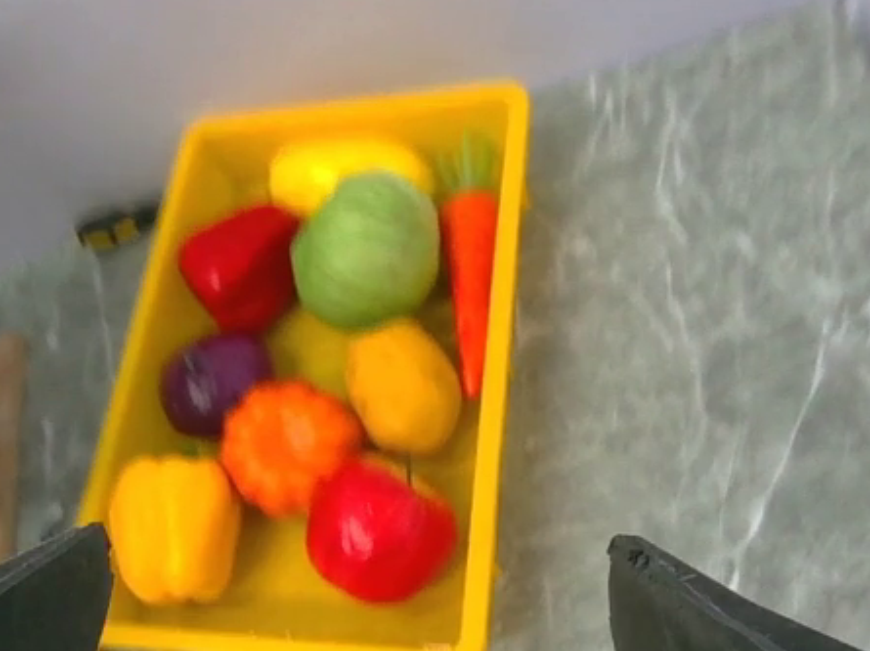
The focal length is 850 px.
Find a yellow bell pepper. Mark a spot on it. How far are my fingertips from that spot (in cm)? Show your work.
Where the fingertips would meet: pixel (352, 550), depth: about 14.9 cm
Yellow bell pepper: pixel (176, 515), depth: about 47.9 cm
Forward = object depth - fingertip depth = 47.9 - 14.9 = 33.0 cm
Right of the fingertips: about -11.2 cm
Down from the fingertips: about 2.2 cm
Straight-line distance = sqrt(forward^2 + right^2 + down^2) = sqrt(33.0^2 + (-11.2)^2 + 2.2^2) = 34.9 cm
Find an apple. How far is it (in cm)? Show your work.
Location: (378, 520)
Edge pixels: (315, 491), (439, 574)
Apparent span = sqrt((439 - 315)^2 + (574 - 491)^2) = 149 px
Real span: about 7.8 cm
Depth = focal length * real span / apparent span = 850 * 7.8 / 149 = 44.5 cm
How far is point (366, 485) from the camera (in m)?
0.44
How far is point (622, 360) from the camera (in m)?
0.51
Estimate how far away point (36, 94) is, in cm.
57.0
